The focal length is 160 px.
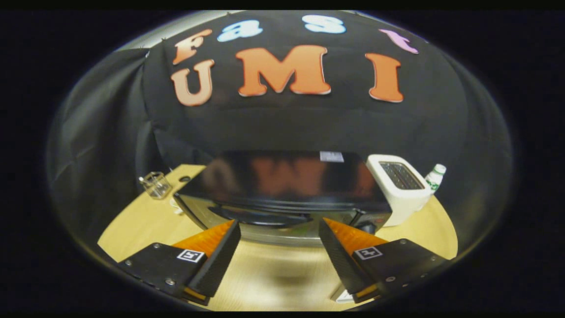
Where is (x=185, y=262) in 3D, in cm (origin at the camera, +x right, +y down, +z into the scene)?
(-5.3, 6.4, 5.8)

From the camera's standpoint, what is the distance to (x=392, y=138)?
0.624 metres

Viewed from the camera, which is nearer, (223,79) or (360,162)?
(360,162)

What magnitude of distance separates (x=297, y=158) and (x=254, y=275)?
0.303 metres

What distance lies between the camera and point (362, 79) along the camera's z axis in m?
0.540

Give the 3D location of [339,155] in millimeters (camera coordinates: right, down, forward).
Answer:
(134, -10, 361)

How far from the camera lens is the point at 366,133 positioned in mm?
645

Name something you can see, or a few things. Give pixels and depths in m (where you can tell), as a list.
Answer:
- small bottle (435,176)
- wooden table (127,230)
- white slot toaster (400,188): 0.274 m
- toaster oven (280,180): 0.267 m
- dark curved handle (260,216): 0.207 m
- clear glass (155,184)

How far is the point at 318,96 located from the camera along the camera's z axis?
0.614 m

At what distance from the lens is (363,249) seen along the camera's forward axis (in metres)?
0.074

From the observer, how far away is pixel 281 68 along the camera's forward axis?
0.573 m

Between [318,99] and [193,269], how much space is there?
694 millimetres

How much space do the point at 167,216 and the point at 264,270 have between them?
1.227 feet

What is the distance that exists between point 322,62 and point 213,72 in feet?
1.650

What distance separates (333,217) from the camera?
0.650ft

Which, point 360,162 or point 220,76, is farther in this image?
point 220,76

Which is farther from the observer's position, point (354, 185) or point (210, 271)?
point (354, 185)

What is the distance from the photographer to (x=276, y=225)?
7.84 inches
